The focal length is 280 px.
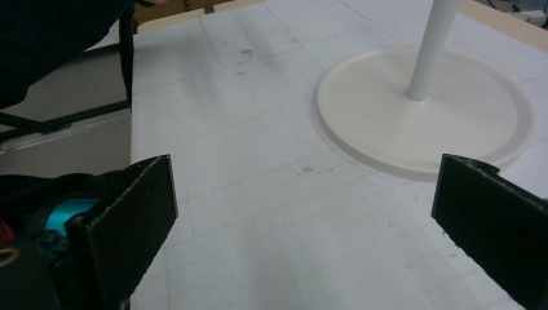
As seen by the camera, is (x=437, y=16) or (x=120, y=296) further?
(x=437, y=16)

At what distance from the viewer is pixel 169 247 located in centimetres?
22.3

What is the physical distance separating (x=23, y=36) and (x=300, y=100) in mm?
354

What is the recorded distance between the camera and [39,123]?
1423mm

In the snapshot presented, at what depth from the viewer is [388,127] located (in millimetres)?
273

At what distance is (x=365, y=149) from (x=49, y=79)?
2.202 metres

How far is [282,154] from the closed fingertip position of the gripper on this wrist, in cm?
16.6

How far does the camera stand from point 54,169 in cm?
126.5

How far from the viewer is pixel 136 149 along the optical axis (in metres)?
0.304

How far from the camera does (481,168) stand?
0.075 m

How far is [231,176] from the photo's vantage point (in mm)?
265

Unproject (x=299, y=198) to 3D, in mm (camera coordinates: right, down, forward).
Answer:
(22, 38, 242)

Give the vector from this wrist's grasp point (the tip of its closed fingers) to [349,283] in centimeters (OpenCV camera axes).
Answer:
(4.3, 8.2, 8.0)

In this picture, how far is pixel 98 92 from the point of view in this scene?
1.607 m

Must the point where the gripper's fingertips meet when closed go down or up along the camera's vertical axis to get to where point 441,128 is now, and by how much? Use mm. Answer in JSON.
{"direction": "up", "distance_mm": 31}

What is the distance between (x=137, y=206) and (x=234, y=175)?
7.73 inches

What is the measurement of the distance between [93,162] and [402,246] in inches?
55.22

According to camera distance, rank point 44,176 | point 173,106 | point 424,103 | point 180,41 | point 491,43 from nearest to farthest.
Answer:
point 424,103 → point 173,106 → point 491,43 → point 180,41 → point 44,176

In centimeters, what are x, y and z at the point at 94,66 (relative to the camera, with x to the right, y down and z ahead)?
(-116.9, -57.7, 182.4)

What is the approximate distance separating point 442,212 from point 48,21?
46.3 centimetres

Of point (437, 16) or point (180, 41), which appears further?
point (180, 41)

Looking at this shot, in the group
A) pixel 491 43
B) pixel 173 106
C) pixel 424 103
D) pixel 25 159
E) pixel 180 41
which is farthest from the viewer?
pixel 25 159

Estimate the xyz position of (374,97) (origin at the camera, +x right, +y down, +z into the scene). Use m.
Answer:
(0.109, -0.062, 0.305)

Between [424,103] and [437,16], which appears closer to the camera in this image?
[437,16]

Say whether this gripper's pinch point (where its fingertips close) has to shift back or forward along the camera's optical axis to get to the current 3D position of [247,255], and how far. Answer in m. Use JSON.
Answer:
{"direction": "forward", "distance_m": 0.100}

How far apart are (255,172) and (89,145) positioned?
4.559ft

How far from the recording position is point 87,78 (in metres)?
1.735
